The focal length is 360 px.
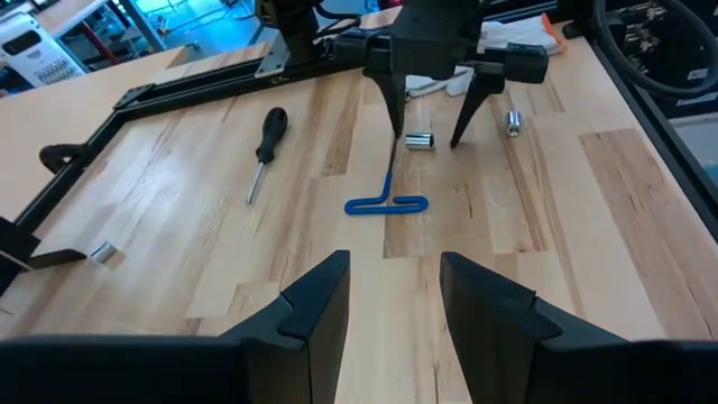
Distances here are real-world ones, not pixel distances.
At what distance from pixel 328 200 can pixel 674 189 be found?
288 mm

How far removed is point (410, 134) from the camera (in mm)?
388

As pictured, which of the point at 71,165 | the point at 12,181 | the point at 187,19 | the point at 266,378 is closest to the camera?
the point at 266,378

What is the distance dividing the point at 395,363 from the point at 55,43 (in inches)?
70.98

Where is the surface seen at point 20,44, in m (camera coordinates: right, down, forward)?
(-1.245, -0.586, 1.314)

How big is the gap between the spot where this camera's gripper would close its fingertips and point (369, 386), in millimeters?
167

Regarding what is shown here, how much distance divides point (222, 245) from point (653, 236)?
0.369m

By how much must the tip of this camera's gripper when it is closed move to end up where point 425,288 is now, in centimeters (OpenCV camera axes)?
(3.8, 4.4, 16.7)

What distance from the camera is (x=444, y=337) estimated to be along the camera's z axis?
0.249 m

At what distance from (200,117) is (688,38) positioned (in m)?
0.687

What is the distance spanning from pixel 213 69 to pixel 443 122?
0.499m

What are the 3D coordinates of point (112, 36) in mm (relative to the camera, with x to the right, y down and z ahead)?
(-2665, -1802, 3833)

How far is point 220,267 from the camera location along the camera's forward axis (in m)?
0.353

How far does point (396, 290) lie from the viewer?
283mm

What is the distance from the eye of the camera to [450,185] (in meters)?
0.338

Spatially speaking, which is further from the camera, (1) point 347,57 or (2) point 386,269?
(1) point 347,57

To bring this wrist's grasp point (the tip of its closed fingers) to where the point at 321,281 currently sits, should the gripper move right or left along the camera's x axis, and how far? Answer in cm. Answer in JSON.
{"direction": "left", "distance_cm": 1.9}

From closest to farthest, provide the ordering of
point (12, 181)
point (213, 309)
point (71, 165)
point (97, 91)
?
point (213, 309)
point (71, 165)
point (12, 181)
point (97, 91)

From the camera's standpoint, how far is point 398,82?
13.57 inches

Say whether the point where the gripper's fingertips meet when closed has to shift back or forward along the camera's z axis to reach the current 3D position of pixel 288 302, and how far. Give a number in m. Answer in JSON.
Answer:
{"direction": "back", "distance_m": 0.038}

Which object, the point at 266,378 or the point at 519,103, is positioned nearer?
the point at 266,378

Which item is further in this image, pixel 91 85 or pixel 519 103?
pixel 91 85

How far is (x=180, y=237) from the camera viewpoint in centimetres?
40.0

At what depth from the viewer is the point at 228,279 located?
33.9cm

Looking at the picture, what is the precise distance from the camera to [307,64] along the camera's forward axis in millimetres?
546

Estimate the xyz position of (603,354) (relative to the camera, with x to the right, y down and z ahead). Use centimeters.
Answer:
(2.9, 1.8, 4.4)

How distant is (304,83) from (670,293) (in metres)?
0.495
